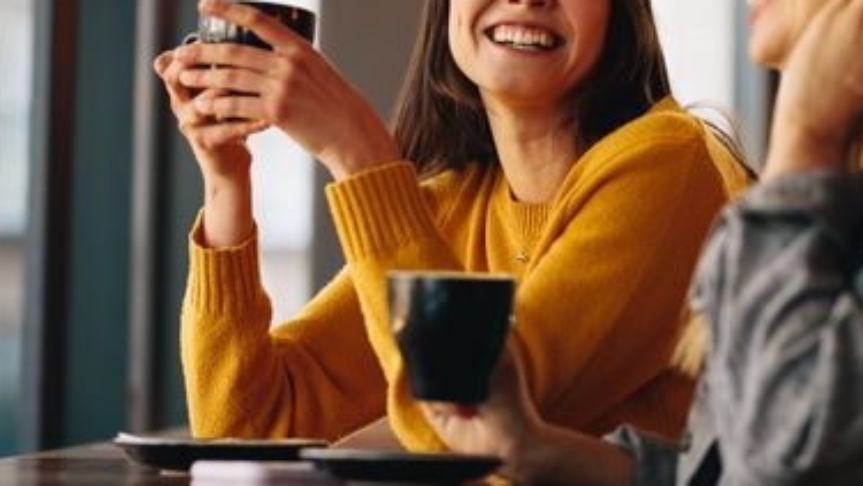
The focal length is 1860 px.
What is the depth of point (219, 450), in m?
1.612
